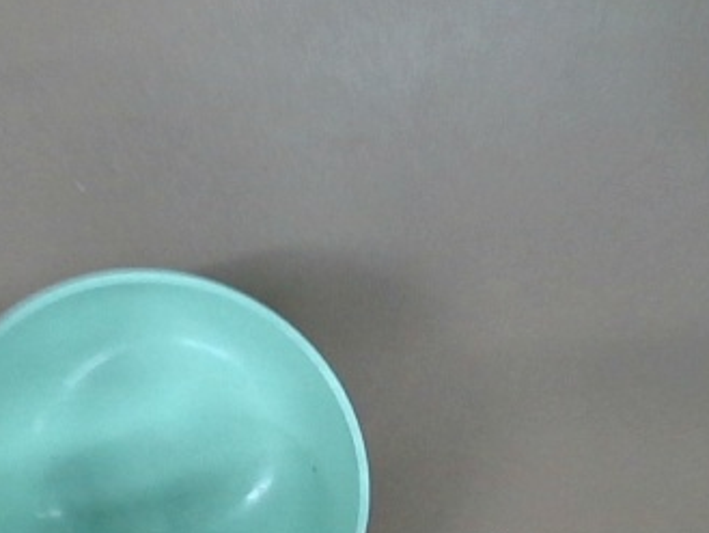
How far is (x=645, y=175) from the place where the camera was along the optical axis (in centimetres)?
30.2

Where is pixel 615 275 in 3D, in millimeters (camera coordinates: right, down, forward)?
(91, 3, 304)

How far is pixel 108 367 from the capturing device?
0.274m

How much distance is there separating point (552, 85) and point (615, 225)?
0.054 m

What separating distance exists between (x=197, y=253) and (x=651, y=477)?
7.21 inches

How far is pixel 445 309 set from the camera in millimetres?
300

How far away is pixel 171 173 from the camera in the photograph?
0.947 ft

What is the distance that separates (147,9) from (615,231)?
0.591ft

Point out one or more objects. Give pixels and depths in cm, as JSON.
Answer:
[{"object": "green bowl", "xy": [149, 480], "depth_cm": 27.9}]

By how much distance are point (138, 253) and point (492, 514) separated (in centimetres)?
15.9

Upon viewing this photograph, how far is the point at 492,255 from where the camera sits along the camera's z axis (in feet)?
0.984

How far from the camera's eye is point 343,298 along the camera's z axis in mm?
297

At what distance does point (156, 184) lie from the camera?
0.947ft

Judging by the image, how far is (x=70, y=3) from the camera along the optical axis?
0.902 feet

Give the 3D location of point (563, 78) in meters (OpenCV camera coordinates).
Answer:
(0.072, -0.065, 0.296)
